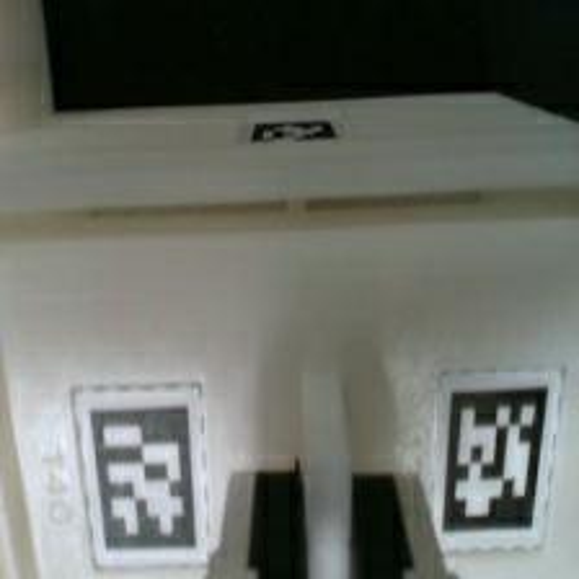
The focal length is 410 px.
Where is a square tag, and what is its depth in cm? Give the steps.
Pixel: (161, 520)
Endpoints: (87, 480), (206, 474)
Size in pixels = √((206 − 87)² + (480 − 474)²) = 119 px
Physical size ≈ 2.3 cm
Depth = focal length × physical size ÷ size in pixels = 410 × 2.3 ÷ 119 = 7.9 cm
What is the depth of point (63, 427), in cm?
7.6
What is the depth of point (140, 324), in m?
0.072
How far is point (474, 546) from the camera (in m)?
0.089
